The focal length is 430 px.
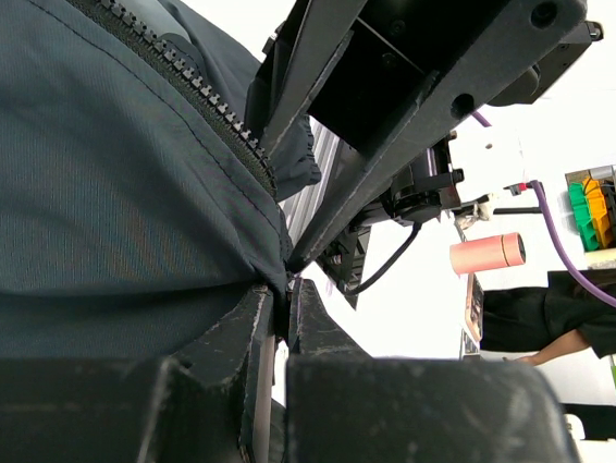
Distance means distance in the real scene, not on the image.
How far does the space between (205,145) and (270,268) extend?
4.2 cm

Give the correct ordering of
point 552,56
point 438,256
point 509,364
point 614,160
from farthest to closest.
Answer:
point 438,256, point 614,160, point 552,56, point 509,364

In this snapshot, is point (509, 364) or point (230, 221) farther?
point (230, 221)

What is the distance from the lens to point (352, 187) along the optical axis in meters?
0.149

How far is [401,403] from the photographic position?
3.2cm

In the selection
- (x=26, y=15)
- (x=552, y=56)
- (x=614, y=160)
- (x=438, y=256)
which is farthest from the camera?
(x=438, y=256)

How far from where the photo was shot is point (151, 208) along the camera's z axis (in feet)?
0.440

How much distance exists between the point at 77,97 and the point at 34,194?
3.7cm

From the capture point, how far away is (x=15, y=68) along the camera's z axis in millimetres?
124

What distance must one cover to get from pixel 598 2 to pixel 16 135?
30.7 cm

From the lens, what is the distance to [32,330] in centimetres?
14.0

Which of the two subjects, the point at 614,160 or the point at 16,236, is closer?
the point at 16,236

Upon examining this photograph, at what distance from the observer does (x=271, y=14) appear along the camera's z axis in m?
0.513

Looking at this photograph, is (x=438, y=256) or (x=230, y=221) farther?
(x=438, y=256)

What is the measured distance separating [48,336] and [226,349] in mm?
91

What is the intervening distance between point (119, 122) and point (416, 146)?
0.095 meters

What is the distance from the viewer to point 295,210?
1.479 feet

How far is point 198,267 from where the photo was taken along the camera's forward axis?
13.8 centimetres

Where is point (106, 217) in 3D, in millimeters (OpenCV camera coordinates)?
(-65, -5, 137)

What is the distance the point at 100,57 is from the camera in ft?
0.397

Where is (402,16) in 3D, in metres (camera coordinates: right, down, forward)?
(0.032, -0.073, 0.147)

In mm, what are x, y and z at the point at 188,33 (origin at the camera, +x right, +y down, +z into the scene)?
(-91, -152, 327)

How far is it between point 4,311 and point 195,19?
0.276m
